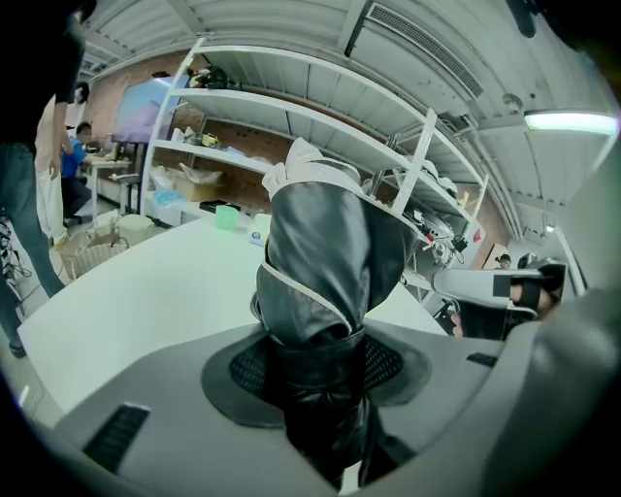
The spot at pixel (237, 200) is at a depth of 146.0cm.
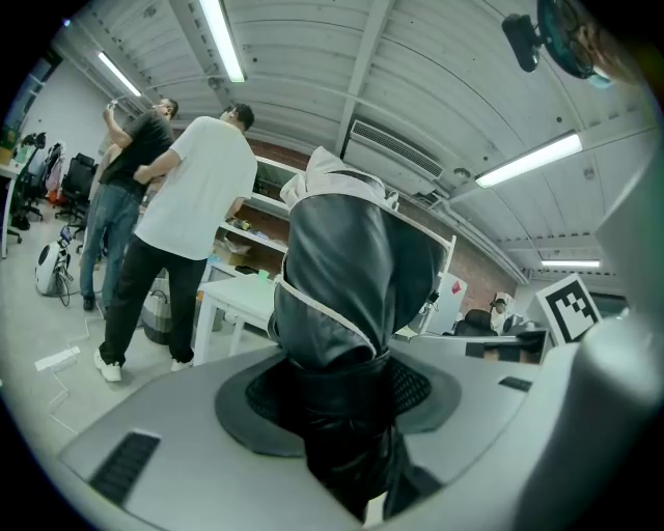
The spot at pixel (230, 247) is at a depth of 152.4cm.
